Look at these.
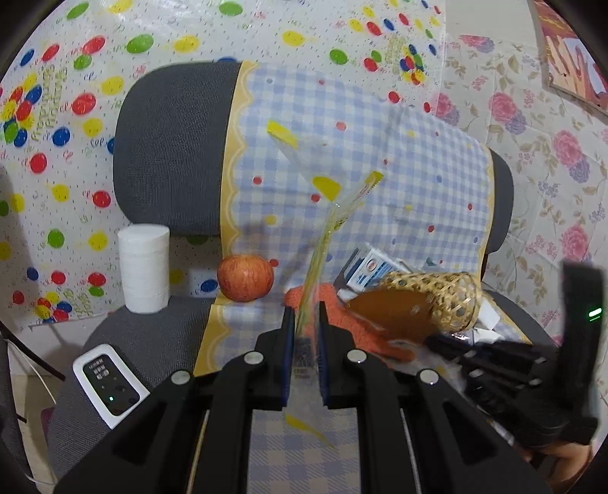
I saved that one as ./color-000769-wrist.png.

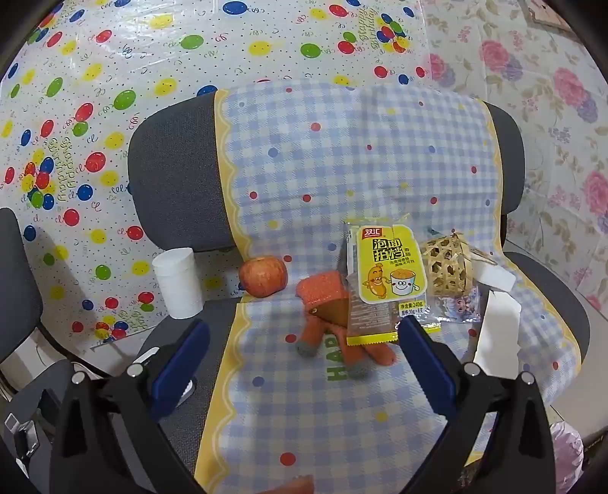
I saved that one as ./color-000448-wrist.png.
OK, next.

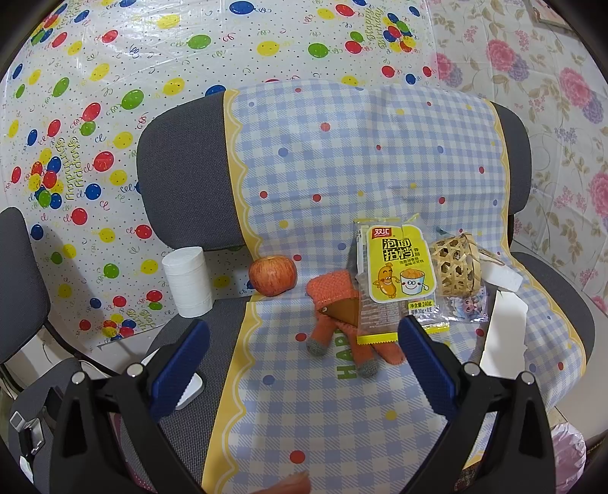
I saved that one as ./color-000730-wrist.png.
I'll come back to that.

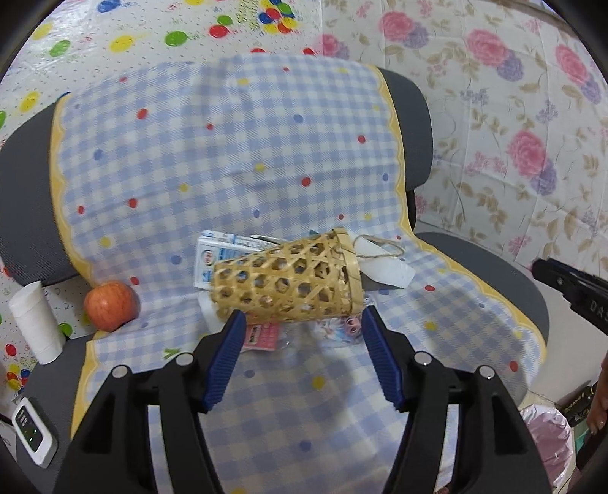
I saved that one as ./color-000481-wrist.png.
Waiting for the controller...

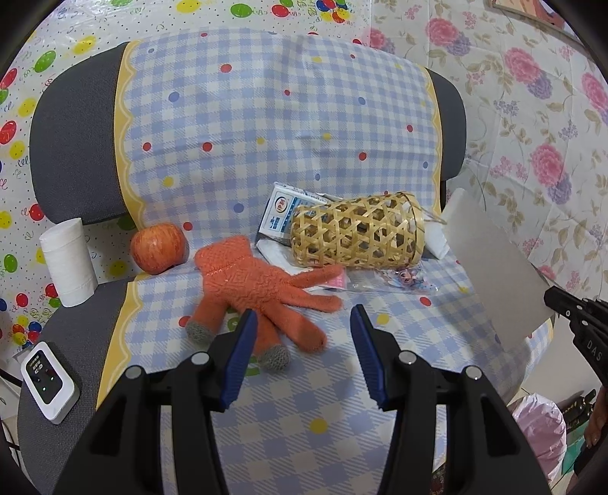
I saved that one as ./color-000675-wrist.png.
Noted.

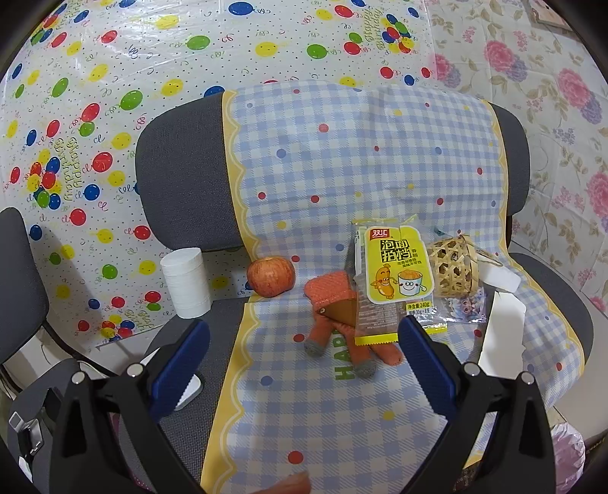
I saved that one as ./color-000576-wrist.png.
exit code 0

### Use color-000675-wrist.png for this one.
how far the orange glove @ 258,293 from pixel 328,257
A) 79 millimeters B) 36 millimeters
A) 79 millimeters

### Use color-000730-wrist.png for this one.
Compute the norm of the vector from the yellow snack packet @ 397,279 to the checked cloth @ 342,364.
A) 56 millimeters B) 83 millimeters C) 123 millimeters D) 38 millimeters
C) 123 millimeters

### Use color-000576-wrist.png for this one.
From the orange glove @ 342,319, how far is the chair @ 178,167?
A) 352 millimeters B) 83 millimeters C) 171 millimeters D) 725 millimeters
A) 352 millimeters

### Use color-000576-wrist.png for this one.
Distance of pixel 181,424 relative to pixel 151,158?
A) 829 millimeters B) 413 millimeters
B) 413 millimeters

